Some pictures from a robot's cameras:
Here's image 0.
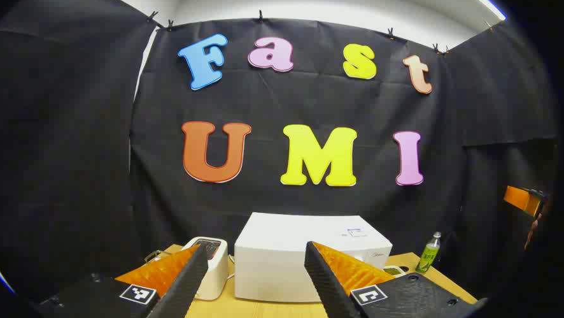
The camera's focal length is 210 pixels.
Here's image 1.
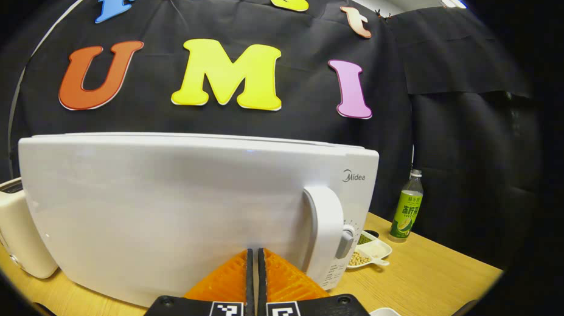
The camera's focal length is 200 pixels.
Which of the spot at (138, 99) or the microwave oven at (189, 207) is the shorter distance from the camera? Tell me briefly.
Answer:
That would be the microwave oven at (189, 207).
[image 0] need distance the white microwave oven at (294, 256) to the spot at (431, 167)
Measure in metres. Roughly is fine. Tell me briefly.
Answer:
Somewhere around 0.87 metres.
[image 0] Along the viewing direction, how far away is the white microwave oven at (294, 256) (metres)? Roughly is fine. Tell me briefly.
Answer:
Roughly 0.41 metres.
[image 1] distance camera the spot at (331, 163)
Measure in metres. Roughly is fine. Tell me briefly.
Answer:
About 0.16 metres.
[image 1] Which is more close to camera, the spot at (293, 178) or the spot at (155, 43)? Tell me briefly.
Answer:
The nearer one is the spot at (293, 178).
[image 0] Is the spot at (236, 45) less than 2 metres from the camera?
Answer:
yep
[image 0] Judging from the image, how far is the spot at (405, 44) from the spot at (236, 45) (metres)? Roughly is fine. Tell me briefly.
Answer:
I get 1.02 metres.
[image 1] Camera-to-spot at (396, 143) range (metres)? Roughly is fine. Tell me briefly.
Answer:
0.76 metres, roughly.
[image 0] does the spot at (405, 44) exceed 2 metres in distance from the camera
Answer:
nope
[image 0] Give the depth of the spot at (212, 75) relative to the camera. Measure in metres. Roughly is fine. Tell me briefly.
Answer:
Somewhere near 0.83 metres.
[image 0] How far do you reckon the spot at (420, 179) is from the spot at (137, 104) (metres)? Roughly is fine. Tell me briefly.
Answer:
They're about 1.44 metres apart.
